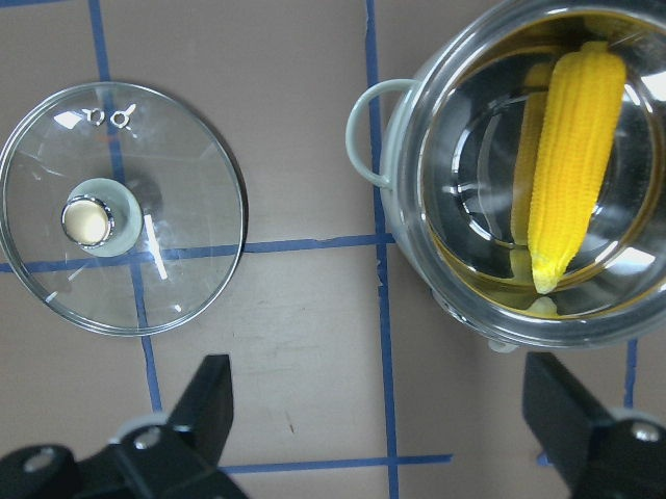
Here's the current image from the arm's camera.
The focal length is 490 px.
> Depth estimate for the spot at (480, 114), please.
0.410 m
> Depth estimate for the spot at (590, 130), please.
0.346 m
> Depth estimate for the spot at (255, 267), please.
0.472 m
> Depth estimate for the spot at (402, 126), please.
0.317 m
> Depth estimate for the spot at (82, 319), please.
0.486 m
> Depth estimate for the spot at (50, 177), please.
0.460 m
